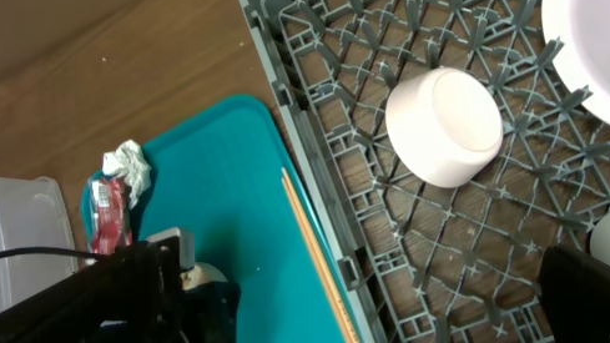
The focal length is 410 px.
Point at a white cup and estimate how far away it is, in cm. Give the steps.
Location: (442, 110)
Edges: (405, 81), (481, 167)
Apparent size = sqrt((481 - 405)**2 + (167 - 81)**2) = 115 px
Real size ~ 10.6 cm
Depth = focal length * real size / apparent size = 410 * 10.6 / 115 = 37.8 cm
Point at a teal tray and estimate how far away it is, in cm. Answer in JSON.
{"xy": [217, 160], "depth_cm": 53.4}
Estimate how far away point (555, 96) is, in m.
0.435
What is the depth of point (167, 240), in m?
0.393
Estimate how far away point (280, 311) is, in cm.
48.2
